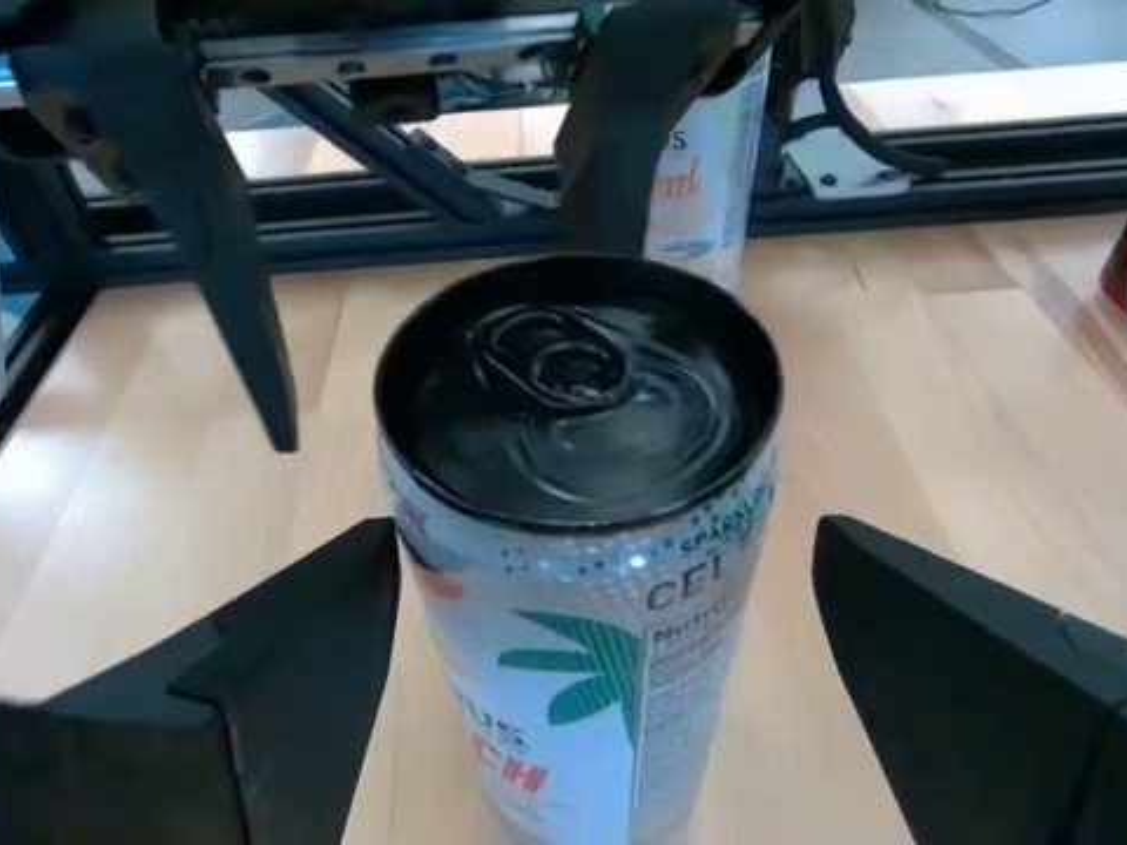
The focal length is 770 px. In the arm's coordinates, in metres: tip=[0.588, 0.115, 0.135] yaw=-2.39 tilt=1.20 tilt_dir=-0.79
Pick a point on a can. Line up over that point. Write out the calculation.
Can: pixel (574, 541)
Spot straight below the gripper: (608, 551)
Gap right in the image ≈ -0.004 m
Gap up in the image ≈ -0.013 m
Image right, in the arm's axes = (cos(yaw), sin(yaw)) = (cos(-2.39), sin(-2.39)) = (-0.731, -0.683)
Image up, in the arm's axes = (-sin(yaw), cos(yaw)) = (0.683, -0.731)
Move = gap right × image right + gap up × image up = -0.004 × (-0.731, -0.683) + (-0.013) × (0.683, -0.731) = (-0.006, 0.012) m
Goal = tip + move = (0.588, 0.115) + (-0.006, 0.012) = (0.582, 0.127) m
Length of the move = √((-0.006)² + 0.012²) = 0.013 m
Lined up to begin with (within 0.02 m)? 0.013 < 0.02, so yes
